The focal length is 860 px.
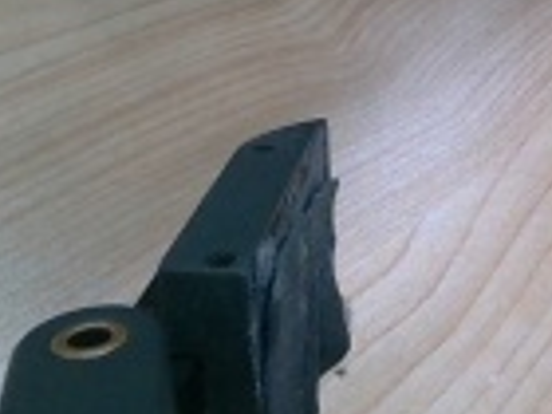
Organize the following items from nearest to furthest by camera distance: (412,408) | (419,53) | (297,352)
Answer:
(297,352)
(412,408)
(419,53)

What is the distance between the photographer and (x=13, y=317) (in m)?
0.17

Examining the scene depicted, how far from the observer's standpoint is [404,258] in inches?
7.26

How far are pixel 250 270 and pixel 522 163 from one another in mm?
141

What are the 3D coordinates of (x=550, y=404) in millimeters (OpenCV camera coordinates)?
(58, 42, 177)

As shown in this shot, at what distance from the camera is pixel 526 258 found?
0.19 meters

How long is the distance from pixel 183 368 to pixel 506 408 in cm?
11.6

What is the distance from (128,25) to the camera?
19.5 cm

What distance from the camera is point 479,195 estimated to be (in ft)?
0.64

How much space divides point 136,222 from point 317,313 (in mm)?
84

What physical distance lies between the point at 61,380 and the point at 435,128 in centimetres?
14.4

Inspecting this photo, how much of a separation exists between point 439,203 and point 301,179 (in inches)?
4.08

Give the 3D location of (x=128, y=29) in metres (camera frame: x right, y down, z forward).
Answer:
(-0.031, -0.039, 0.194)

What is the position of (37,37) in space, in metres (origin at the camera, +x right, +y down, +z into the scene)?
(-0.048, -0.035, 0.189)

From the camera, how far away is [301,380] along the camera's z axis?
0.09 m

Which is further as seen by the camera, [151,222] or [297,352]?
[151,222]

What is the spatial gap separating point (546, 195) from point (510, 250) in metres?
0.02

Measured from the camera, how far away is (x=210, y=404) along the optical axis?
0.08 m

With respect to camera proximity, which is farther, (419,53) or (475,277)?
(419,53)

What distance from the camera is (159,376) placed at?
0.07 meters

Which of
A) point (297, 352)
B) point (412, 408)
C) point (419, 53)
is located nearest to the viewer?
point (297, 352)

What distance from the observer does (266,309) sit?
0.08 m
